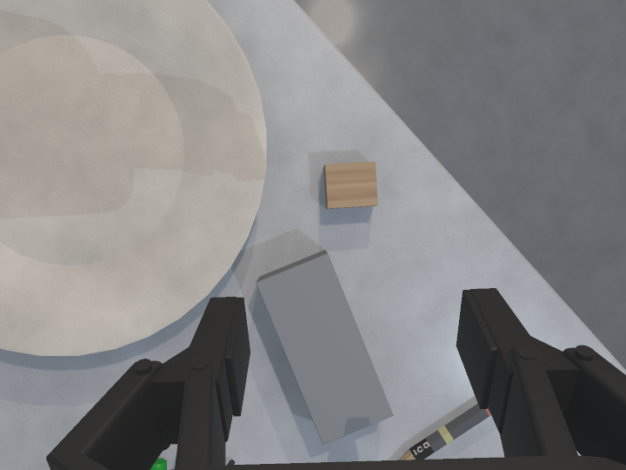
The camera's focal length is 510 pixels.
the pencil at <447, 433> depth (millimetres) = 312
the block at <350, 184> range from camera (millimetres) = 298
depth at pixel <9, 362> (millimetres) = 313
camera distance difference pixel <562, 98> vs pixel <403, 138> (millimetres) = 806
measured distance the block at <350, 184> to the plate at <120, 168> (millimetres) = 137
sensor-to-plate at <120, 168> distance (millimetres) = 306
pixel <19, 327> z distance from camera (millimetres) = 295
